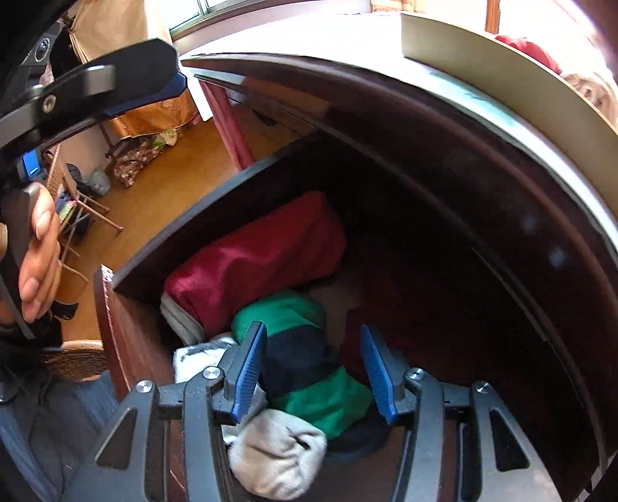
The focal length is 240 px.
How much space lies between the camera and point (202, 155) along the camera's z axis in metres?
1.40

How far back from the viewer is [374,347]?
112mm

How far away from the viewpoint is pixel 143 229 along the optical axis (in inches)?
47.38

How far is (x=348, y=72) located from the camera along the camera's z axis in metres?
0.07

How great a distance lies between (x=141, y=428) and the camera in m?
0.04

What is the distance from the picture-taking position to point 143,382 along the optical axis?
0.204 ft

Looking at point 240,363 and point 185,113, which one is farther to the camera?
point 185,113

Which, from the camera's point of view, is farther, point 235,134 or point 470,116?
point 235,134

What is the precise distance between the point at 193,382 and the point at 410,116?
11.6cm

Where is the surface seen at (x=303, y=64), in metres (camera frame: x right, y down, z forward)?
(-0.005, -0.096, 0.082)

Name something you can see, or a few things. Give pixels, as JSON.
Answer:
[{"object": "folded dark-red cloth", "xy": [262, 251]}, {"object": "rolled green-and-navy garment", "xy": [309, 397]}, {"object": "grey roll", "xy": [278, 452]}, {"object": "open drawer", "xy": [128, 347]}]

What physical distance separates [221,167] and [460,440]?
5.010 ft

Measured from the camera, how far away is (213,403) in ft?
0.20

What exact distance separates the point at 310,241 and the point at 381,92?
0.356 ft

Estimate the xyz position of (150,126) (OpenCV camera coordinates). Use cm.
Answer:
(-144.4, -125.5, 147.4)

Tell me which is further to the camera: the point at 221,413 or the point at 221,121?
the point at 221,121

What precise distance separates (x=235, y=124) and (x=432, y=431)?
1.342 ft

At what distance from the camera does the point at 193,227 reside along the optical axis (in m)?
0.14
